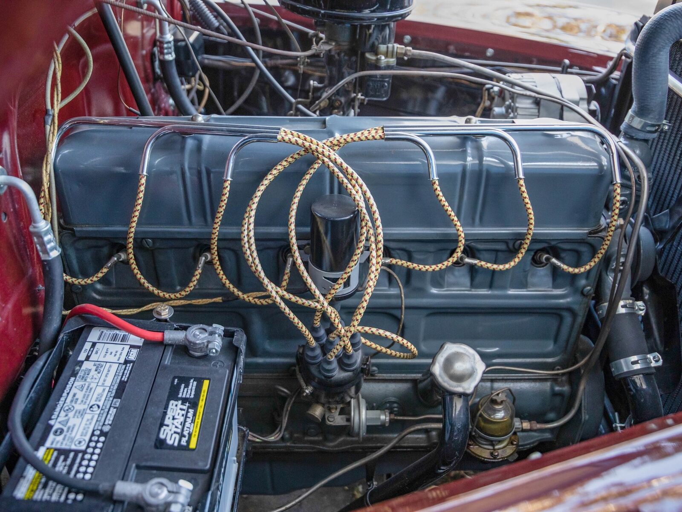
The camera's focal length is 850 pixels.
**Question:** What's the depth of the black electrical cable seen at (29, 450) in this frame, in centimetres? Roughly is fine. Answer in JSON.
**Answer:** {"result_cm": 92}

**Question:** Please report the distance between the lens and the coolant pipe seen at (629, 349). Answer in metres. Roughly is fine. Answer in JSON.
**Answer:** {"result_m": 1.23}

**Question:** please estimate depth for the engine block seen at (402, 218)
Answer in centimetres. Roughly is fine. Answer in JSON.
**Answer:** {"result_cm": 116}

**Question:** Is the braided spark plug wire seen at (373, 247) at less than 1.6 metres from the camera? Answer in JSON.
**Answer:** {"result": true}

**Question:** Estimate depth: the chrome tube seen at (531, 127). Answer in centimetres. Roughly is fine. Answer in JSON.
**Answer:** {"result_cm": 116}

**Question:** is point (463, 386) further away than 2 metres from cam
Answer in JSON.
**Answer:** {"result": false}

